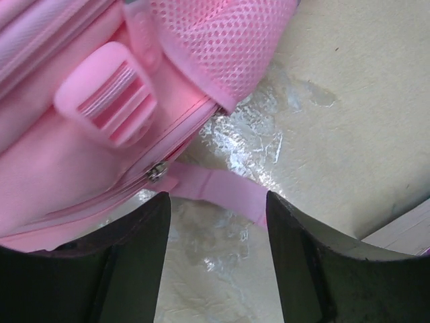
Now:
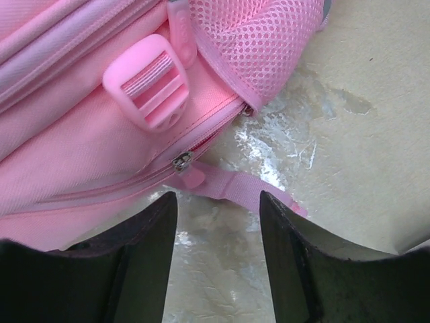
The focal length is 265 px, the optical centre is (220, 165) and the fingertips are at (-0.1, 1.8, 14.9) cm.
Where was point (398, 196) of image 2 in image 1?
[359, 185]
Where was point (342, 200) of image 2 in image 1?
[307, 192]
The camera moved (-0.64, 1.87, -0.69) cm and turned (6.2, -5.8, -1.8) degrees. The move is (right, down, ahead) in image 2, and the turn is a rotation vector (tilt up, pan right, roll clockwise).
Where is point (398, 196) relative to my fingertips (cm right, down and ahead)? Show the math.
In image 1: (359, 185)
Lens distortion: small
Corrected for the turn = (359, 185) rotated by (-6.2, 5.8, 1.8) degrees = (397, 222)
Parallax in y = 222 - 196 = 26 px
Pixels from centre = 222 - 165 = 57 px
Depth = (focal length * move down - pixels from centre * move ahead) / parallax = (265 * 1.87 - 57 * (-0.69)) / 26 = (495.55 - (-39.33)) / 26 = 534.88 / 26 = 20.6 cm
Right of the camera ~ 14.1 cm
Down from the camera ~ 2.4 cm
From the fingertips = (right, down, depth) - fingertips = (14.1, 2.4, 20.6) - (-0.1, 1.8, 14.9) = (14.2, 0.6, 5.7) cm
Would the fingertips close on that exact spot? no
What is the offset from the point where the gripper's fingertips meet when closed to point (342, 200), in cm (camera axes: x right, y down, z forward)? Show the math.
In image 1: (307, 192)
Lens distortion: small
Corrected for the turn = (307, 192) rotated by (-6.2, 5.8, 1.8) degrees = (338, 226)
Parallax in y = 226 - 200 = 26 px
Pixels from centre = 226 - 165 = 61 px
Depth = (focal length * move down - pixels from centre * move ahead) / parallax = (265 * 1.87 - 61 * (-0.69)) / 26 = (495.55 - (-42.09)) / 26 = 537.64 / 26 = 20.7 cm
Right of the camera = (x - centre x) * depth / focal length = (342 - 220) * 20.7 / 265 = 9.5 cm
Down from the camera = (y - centre y) * depth / focal length = (200 - 165) * 20.7 / 265 = 2.7 cm
From the fingertips = (right, down, depth) - fingertips = (9.5, 2.7, 20.7) - (-0.1, 1.8, 14.9) = (9.6, 0.9, 5.8) cm
Would the fingertips close on that exact spot? no
